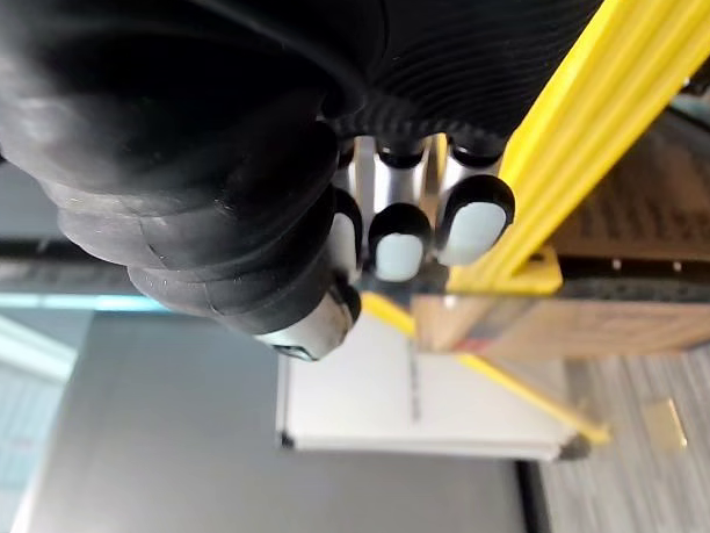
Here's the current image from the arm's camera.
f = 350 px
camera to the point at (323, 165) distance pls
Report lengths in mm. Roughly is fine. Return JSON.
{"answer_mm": 67}

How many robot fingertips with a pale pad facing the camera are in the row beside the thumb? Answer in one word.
Three

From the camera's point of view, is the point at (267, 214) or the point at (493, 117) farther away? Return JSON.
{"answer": "point at (493, 117)"}

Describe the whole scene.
A robot hand with a ribbed black covering and silver fingers with pale pads fills the upper left of the view. Bright yellow bars run past it on the right, near brown cardboard. Below, out of focus, are a flat white object, a grey surface and a patch of streaky grey floor.

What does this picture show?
A black and silver robot hand is seen up close, with yellow bars and a blurry indoor area behind it.

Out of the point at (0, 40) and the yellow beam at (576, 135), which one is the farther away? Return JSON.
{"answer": "yellow beam at (576, 135)"}

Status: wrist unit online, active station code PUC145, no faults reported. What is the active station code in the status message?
The active station code is PUC145.

